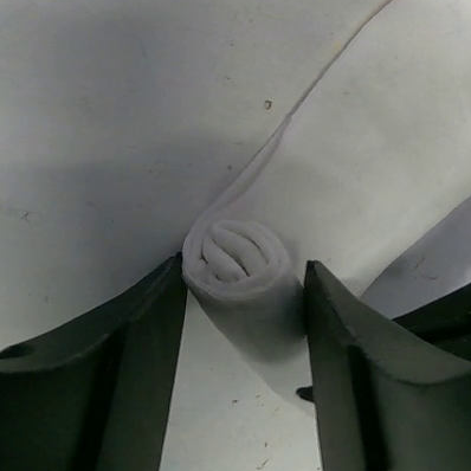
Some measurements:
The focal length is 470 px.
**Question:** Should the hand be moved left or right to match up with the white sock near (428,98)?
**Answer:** I'm going with right.

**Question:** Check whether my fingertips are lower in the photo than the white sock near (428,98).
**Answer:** Yes.

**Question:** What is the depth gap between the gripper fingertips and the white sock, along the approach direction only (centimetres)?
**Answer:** Around 6.2 cm forward.

